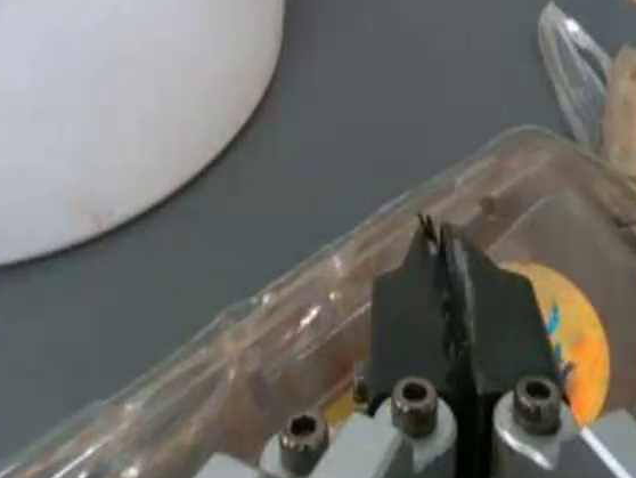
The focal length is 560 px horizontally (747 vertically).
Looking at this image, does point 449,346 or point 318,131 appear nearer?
point 449,346

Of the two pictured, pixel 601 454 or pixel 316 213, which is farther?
pixel 316 213

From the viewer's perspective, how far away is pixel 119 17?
155mm

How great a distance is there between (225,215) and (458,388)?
119mm

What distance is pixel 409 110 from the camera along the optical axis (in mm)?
223

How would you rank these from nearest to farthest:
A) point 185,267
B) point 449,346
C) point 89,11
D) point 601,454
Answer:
point 601,454 < point 449,346 < point 89,11 < point 185,267

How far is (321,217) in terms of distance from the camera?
0.650 ft

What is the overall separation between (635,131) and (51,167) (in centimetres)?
17.4

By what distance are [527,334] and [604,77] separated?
16.1cm

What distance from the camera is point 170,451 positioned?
0.524 ft

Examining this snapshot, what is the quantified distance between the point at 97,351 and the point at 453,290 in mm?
113

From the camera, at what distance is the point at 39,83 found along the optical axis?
0.153m

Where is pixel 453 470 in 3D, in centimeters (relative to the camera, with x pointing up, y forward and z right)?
(-2.9, 9.0, 2.3)

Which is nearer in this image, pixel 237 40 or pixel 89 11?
pixel 89 11

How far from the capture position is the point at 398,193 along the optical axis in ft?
0.654

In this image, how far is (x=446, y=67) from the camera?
0.236m

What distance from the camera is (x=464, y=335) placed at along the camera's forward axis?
0.348 ft

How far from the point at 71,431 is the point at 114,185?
58mm

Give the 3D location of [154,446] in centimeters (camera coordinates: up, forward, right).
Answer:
(-4.3, 16.1, -4.5)

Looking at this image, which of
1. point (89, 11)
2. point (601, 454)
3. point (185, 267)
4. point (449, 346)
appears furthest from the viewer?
point (185, 267)

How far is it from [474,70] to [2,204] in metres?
0.175

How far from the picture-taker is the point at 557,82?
0.734ft

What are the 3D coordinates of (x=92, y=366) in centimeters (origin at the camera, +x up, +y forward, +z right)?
(-2.9, 17.5, -6.6)
